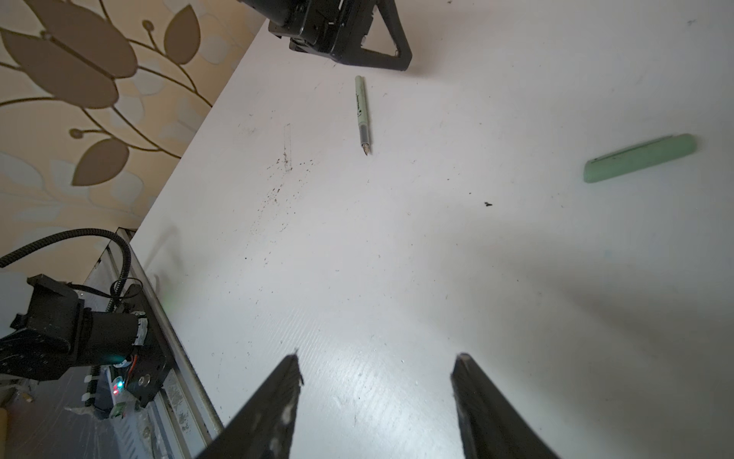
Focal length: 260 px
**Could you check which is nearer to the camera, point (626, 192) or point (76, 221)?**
Point (626, 192).

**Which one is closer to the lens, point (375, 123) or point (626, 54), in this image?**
Point (626, 54).

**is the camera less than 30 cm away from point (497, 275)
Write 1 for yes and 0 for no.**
1

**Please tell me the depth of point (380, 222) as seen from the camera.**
26.1 cm.

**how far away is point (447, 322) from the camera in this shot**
20.1 cm.

